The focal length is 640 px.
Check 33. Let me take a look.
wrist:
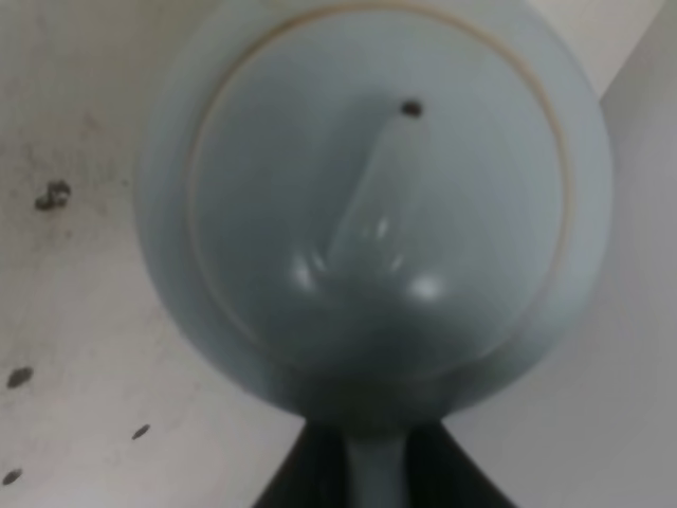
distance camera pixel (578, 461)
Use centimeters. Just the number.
48.7
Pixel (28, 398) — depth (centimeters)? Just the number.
25.6
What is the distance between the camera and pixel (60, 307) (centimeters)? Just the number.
23.3
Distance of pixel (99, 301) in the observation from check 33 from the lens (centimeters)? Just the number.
24.3
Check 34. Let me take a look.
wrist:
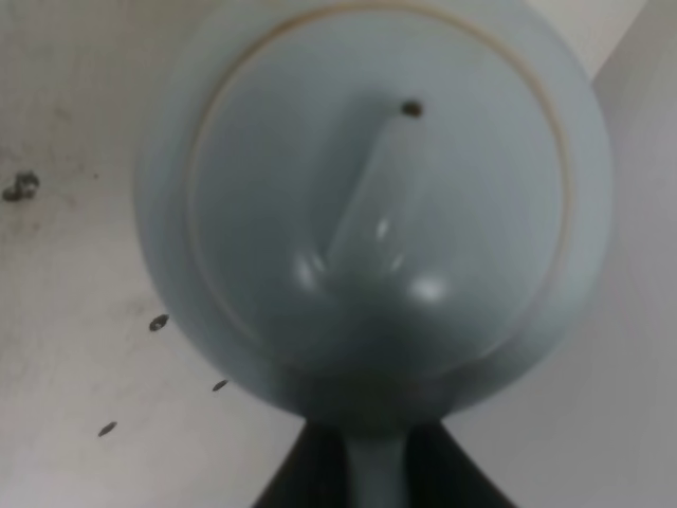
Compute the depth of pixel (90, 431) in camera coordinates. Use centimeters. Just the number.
31.5
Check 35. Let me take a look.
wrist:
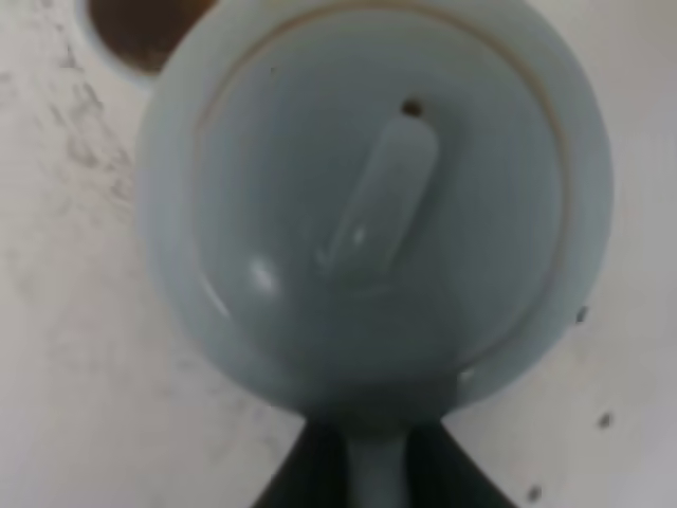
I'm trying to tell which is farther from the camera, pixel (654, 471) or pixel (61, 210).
pixel (654, 471)
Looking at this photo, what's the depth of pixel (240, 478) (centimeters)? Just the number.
29.2
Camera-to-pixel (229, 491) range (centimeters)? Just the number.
29.0
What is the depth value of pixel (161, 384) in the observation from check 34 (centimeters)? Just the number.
32.8
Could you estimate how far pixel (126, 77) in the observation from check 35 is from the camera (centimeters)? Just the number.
24.4
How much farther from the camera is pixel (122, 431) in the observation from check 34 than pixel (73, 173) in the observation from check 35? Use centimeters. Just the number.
9.3
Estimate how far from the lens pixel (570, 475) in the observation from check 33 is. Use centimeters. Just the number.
49.1
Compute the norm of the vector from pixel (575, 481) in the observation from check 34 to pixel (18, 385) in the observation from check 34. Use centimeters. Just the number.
39.8
